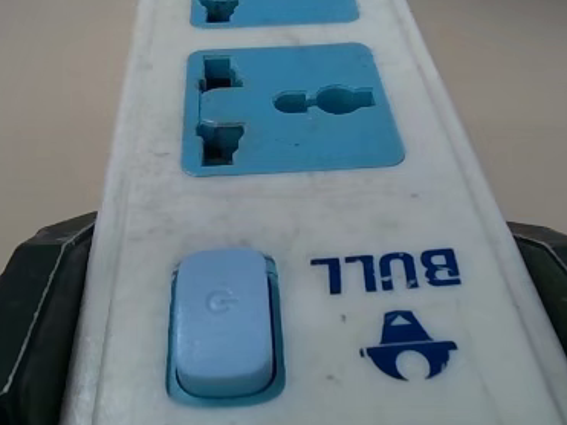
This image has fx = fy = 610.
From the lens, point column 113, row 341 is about 0.06 m away.
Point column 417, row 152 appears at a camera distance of 0.09 m.
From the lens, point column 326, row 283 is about 0.07 m away.
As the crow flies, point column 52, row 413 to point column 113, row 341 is 0.01 m.
